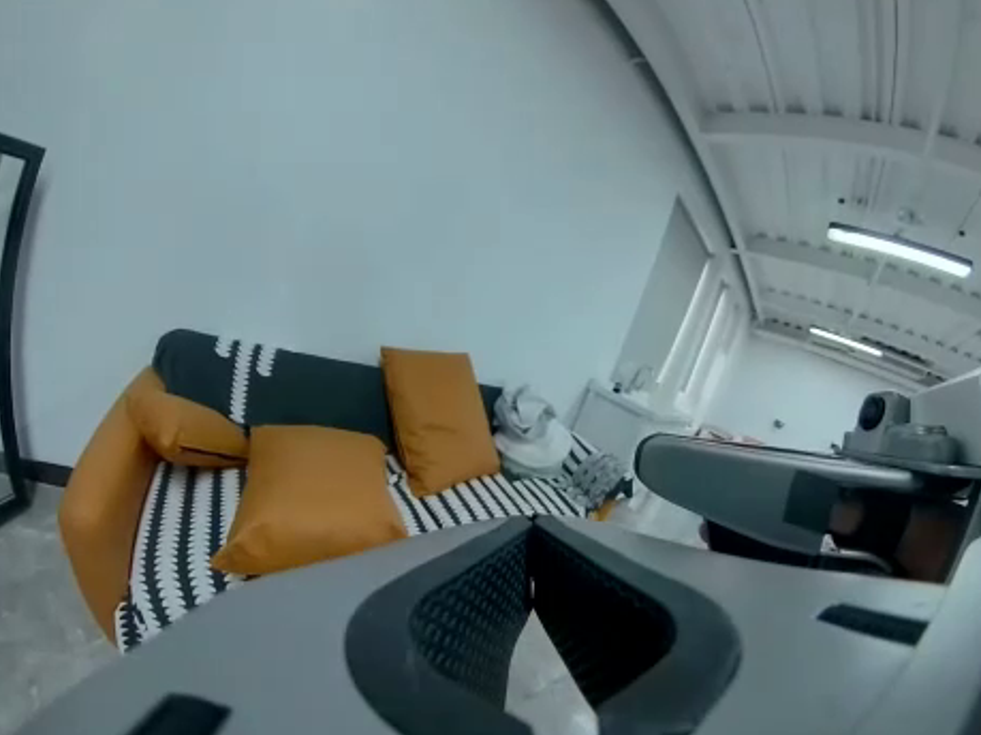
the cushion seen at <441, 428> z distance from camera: 106.2 centimetres
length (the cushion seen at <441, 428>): 48.8 centimetres
